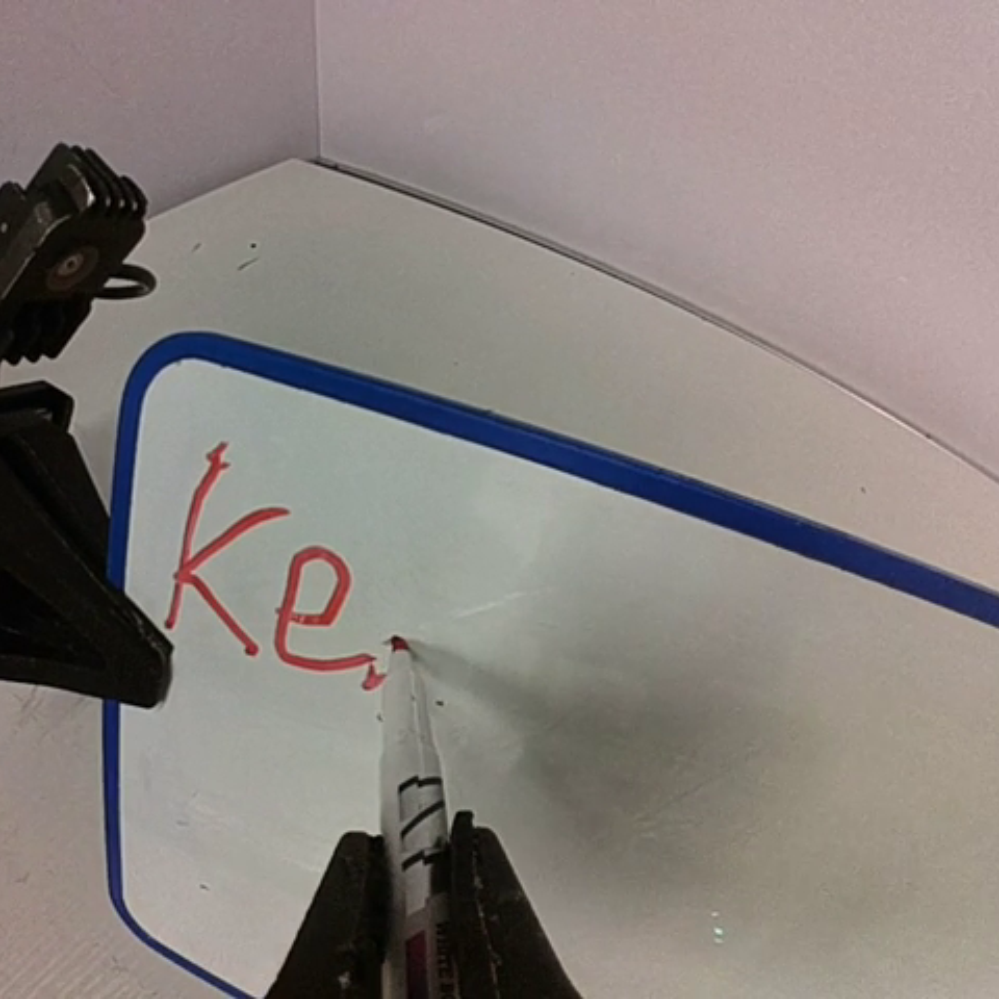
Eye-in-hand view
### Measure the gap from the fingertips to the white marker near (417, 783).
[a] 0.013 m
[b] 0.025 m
a

